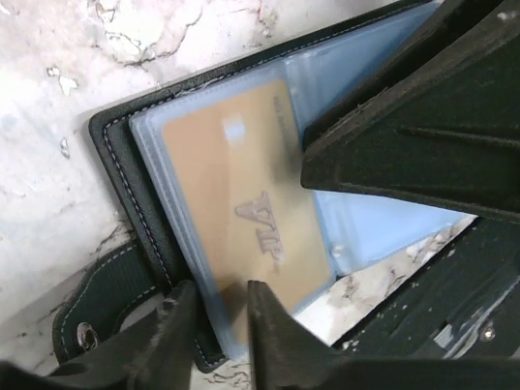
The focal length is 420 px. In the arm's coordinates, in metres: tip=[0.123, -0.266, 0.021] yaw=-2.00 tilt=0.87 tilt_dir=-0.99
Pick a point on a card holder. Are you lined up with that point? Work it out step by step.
Card holder: at (146, 263)
Going straight down, the gripper lands at: (220, 289)
Error right in the image ≈ -0.024 m
Error up in the image ≈ 0.011 m
Image right, in the arm's axes = (cos(yaw), sin(yaw)) = (cos(-2.00), sin(-2.00)) = (-0.416, -0.909)
Image up, in the arm's axes = (-sin(yaw), cos(yaw)) = (0.909, -0.416)
Move = error right × image right + error up × image up = -0.024 × (-0.416, -0.909) + 0.011 × (0.909, -0.416) = (0.020, 0.017) m
Target = tip + move = (0.123, -0.266) + (0.020, 0.017) = (0.143, -0.249) m
Distance to move = √(0.020² + 0.017²) = 0.026 m
Lined up (within 0.02 m)? 0.026 ≥ 0.02, so no
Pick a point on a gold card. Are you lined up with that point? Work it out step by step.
Gold card: at (231, 142)
Going straight down, the gripper lands at: (220, 289)
Error right in the image ≈ 0.005 m
Error up in the image ≈ 0.052 m
Image right, in the arm's axes = (cos(yaw), sin(yaw)) = (cos(-2.00), sin(-2.00)) = (-0.416, -0.909)
Image up, in the arm's axes = (-sin(yaw), cos(yaw)) = (0.909, -0.416)
Move = error right × image right + error up × image up = 0.005 × (-0.416, -0.909) + 0.052 × (0.909, -0.416) = (0.045, -0.026) m
Target = tip + move = (0.123, -0.266) + (0.045, -0.026) = (0.168, -0.292) m
Distance to move = √(0.045² + (-0.026)²) = 0.052 m
Lined up (within 0.02 m)? 0.052 ≥ 0.02, so no
